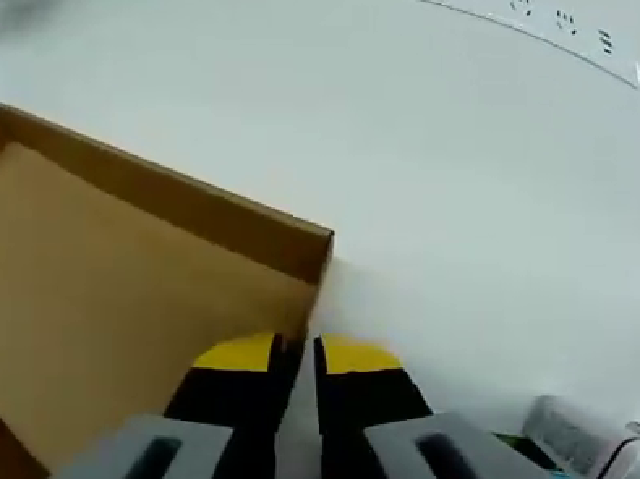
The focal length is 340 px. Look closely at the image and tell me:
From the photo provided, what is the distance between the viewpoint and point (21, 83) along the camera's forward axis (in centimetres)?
23.5

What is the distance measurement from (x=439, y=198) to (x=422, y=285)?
4.8cm

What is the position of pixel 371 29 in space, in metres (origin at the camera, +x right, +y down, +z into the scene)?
(0.037, -0.135, 0.191)

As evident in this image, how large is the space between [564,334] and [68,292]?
0.975 feet

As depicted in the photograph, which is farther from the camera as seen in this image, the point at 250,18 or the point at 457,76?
the point at 250,18

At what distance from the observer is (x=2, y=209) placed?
182 millimetres

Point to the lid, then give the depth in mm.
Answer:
(99, 288), 167 mm

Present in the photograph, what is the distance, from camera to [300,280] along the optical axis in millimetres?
161

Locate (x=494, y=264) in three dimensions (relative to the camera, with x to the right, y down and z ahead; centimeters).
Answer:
(9.5, 1.7, 16.8)

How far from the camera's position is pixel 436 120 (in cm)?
18.0

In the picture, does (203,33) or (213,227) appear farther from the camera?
(203,33)

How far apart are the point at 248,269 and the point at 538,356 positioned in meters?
0.17

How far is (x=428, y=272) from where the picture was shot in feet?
0.57

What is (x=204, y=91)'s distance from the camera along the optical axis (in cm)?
20.0

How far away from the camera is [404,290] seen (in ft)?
0.57

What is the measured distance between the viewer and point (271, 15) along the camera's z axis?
201 millimetres

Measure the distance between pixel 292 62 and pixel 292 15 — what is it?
0.04 m

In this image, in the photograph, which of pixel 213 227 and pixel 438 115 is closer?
pixel 213 227
